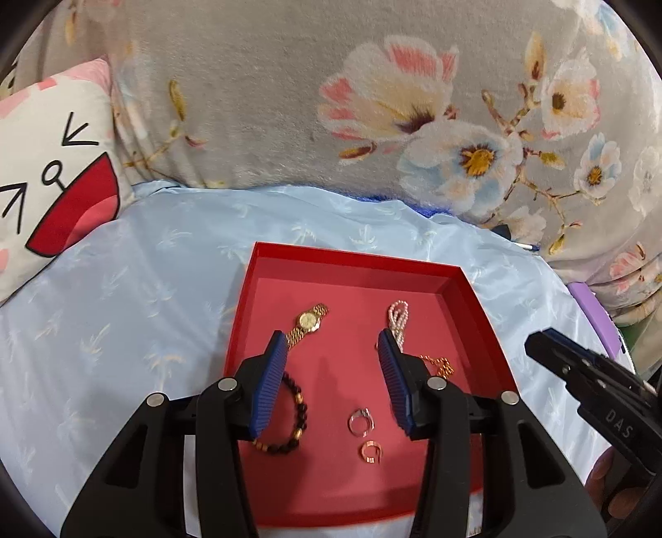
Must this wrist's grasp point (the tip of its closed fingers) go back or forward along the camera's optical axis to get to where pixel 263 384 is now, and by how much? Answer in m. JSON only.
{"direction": "back", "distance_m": 0.053}

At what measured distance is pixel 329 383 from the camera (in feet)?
0.662

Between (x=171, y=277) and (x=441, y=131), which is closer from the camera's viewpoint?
(x=171, y=277)

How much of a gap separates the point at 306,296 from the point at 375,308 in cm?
7.6

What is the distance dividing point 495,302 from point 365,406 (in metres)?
0.254

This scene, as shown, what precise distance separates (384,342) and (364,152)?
0.323 metres

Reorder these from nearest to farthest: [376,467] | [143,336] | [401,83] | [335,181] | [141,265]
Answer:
[376,467] < [143,336] < [141,265] < [401,83] < [335,181]

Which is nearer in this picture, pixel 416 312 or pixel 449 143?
pixel 416 312

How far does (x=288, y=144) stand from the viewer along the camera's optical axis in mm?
344

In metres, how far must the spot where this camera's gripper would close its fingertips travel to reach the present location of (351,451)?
0.111

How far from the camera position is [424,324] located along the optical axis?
270mm

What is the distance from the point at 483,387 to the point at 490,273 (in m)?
0.195

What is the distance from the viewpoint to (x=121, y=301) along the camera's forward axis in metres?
0.202

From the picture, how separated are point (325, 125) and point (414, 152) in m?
0.139

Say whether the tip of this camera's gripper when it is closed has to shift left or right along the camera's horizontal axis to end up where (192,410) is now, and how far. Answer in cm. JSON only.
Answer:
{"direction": "left", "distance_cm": 4.6}

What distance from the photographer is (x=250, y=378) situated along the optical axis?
0.080 m

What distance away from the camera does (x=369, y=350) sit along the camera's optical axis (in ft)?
0.768

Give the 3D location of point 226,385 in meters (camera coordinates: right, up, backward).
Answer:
(-0.034, -0.038, -0.072)

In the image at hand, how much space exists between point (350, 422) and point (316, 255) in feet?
0.536

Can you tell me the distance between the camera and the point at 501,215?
424 mm

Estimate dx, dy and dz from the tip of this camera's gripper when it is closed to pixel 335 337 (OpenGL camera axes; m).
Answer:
(0.004, -0.031, -0.108)

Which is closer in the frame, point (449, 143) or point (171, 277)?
point (171, 277)

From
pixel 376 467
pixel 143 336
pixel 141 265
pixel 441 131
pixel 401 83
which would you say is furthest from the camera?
pixel 441 131

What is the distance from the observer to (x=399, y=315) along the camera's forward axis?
0.265 m

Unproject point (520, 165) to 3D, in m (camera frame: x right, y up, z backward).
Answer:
(0.328, 0.178, -0.324)

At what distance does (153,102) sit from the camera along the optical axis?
260 millimetres

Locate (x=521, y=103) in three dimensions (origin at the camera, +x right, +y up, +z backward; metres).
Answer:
(0.281, 0.244, -0.236)
